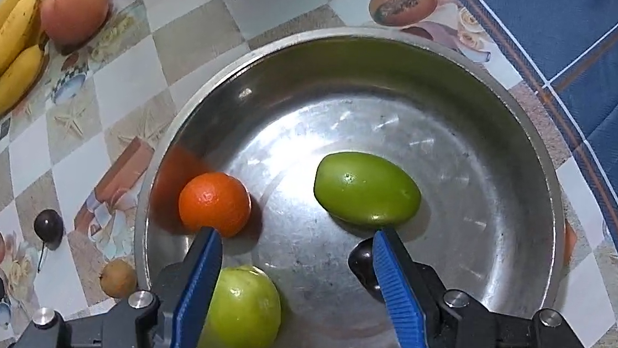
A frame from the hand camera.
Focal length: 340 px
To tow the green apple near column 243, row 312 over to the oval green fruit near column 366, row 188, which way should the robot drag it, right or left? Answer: Right
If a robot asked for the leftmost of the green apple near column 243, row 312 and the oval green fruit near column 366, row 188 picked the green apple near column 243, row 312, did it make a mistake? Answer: No
